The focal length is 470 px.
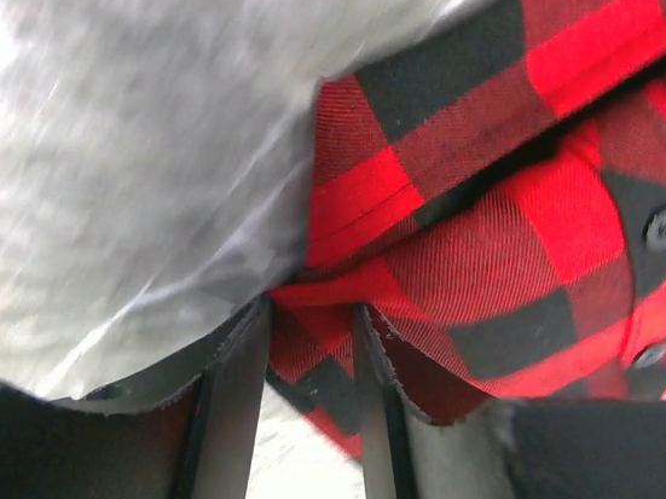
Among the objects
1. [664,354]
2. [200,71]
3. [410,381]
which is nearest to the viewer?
[410,381]

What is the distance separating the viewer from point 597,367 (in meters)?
0.180

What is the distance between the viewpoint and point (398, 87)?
11.3 cm

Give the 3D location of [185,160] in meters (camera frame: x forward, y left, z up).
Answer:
(0.113, 0.035, 0.021)

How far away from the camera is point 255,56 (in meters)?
0.105

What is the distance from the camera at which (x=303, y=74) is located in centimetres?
11.2

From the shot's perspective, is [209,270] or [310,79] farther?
[209,270]

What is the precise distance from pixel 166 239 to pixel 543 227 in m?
0.101

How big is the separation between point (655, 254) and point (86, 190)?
0.517 ft

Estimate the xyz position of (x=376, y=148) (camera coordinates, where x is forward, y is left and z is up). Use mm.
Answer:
(118, -11, 25)

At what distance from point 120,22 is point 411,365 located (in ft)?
0.287

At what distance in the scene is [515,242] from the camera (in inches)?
5.13

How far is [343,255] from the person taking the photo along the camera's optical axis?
135mm

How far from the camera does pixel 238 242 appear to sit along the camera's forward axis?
0.436 ft

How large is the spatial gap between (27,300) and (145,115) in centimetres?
5.8

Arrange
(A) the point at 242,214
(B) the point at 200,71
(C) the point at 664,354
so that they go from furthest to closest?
(C) the point at 664,354 → (A) the point at 242,214 → (B) the point at 200,71

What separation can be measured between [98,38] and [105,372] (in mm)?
97

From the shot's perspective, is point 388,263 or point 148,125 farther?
point 388,263

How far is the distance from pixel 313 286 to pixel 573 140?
0.272ft

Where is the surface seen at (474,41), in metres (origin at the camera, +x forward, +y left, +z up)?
(0.111, -0.033, 0.049)

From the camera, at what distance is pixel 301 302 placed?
14.3 centimetres

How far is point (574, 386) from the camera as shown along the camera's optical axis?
185 mm
